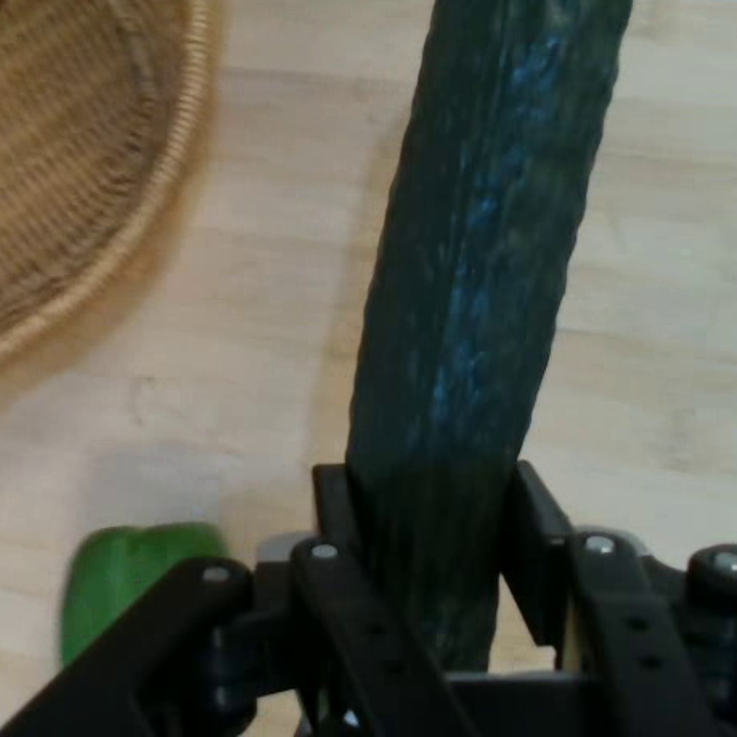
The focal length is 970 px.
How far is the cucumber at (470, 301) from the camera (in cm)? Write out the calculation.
Real size ≈ 3.1 cm
Edge pixels: (373, 280), (555, 320)
Size in pixels = sqrt((555 - 373)^2 + (320 - 280)^2) = 186 px
Distance = focal length * real size / size in pixels = 970 * 3.1 / 186 = 16.2 cm
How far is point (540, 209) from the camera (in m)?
0.154
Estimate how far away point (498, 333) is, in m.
0.158
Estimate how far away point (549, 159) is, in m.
0.152
